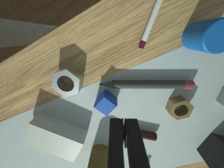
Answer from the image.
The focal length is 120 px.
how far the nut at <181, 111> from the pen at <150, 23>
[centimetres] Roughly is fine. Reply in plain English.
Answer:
In the real scene, the nut at <181, 111> and the pen at <150, 23> are separated by 14 centimetres, point to point.
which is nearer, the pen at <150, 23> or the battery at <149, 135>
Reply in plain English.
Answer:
Between the battery at <149, 135> and the pen at <150, 23>, the nearer to the camera turns out to be the pen.
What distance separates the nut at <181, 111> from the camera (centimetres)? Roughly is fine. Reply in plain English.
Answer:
As far as I can tell, the nut at <181, 111> is 19 centimetres from the camera.
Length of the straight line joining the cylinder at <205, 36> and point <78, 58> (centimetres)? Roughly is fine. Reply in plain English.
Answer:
The distance of the cylinder at <205, 36> from point <78, 58> is about 15 centimetres.
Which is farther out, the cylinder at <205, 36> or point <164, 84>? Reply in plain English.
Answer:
Of the cylinder at <205, 36> and point <164, 84>, the one farther from the camera is point <164, 84>.
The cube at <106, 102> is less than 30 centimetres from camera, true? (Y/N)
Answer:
Y.
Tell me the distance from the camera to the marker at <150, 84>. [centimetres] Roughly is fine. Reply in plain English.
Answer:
Looking through the camera, the marker at <150, 84> is about 17 centimetres away.
